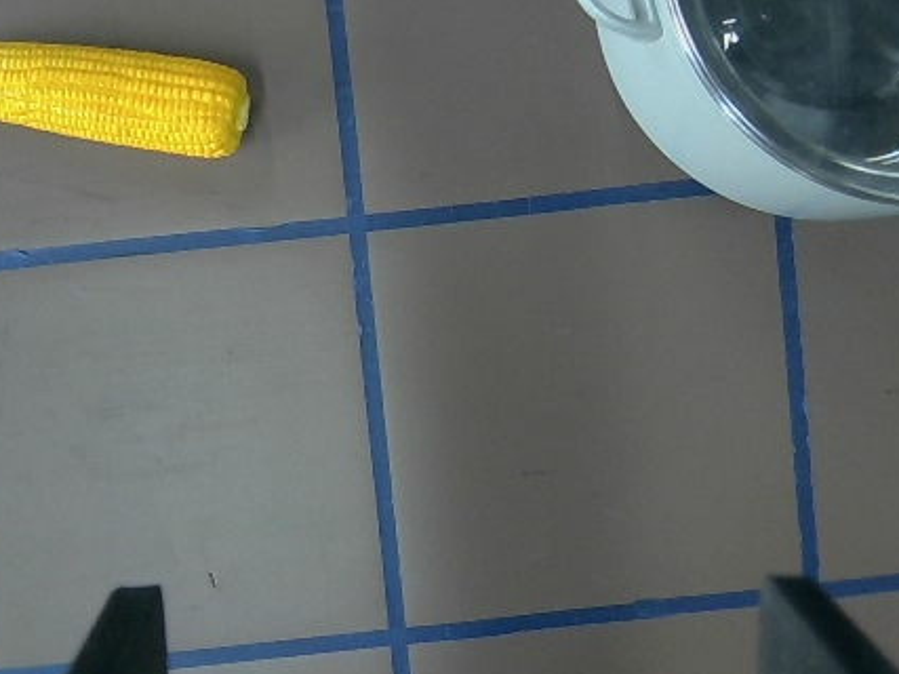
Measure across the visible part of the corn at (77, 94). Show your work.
Actual size ≈ 4.6 cm
Edge pixels: (71, 135), (84, 48)
Size in pixels = √((84 - 71)² + (135 - 48)²) = 88 px
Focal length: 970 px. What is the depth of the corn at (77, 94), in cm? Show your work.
Distance from the camera = focal length · actual size / size in pixels = 970 · 4.6 / 88 = 50.7 cm
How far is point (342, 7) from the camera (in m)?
0.542
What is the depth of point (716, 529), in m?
0.553
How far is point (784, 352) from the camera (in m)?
0.550
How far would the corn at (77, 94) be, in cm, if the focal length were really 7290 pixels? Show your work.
Distance from the camera = focal length · actual size / size in pixels = 7290 · 4.6 / 88 = 381.1 cm
